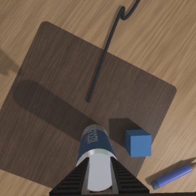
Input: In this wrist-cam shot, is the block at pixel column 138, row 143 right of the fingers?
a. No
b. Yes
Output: b
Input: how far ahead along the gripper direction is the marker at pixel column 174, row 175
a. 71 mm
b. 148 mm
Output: b
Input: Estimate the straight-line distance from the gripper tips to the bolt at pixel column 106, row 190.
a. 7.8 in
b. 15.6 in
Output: a
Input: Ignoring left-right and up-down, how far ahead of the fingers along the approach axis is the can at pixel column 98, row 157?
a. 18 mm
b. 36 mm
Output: a
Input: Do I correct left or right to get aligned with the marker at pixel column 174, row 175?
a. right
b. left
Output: a
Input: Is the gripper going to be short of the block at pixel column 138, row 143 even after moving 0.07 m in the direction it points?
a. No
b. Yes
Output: b
